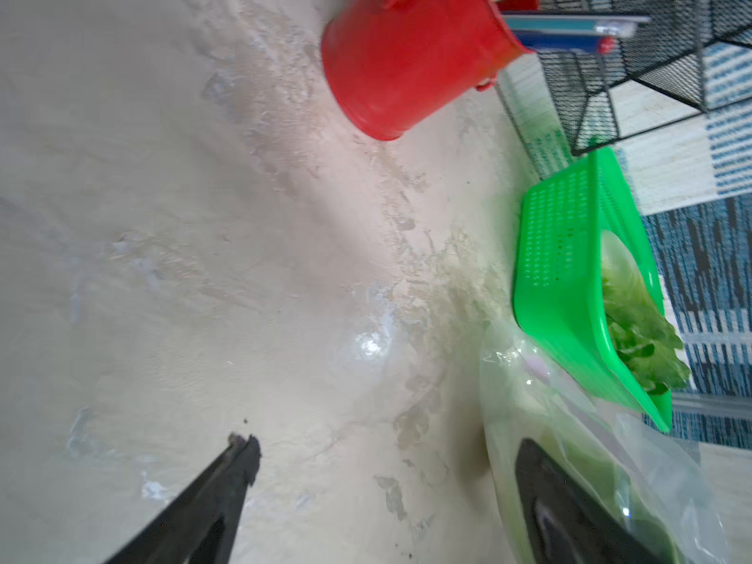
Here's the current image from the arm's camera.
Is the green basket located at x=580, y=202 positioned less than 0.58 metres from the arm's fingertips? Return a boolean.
True
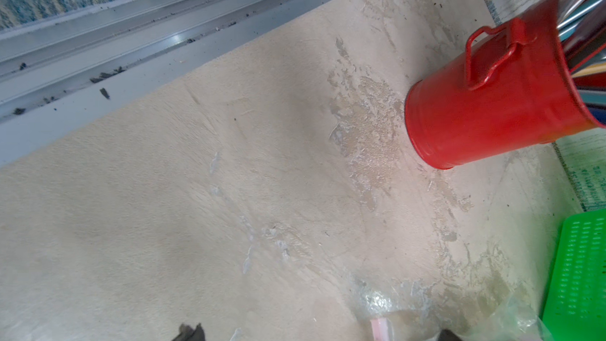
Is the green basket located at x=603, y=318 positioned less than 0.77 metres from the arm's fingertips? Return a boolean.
True
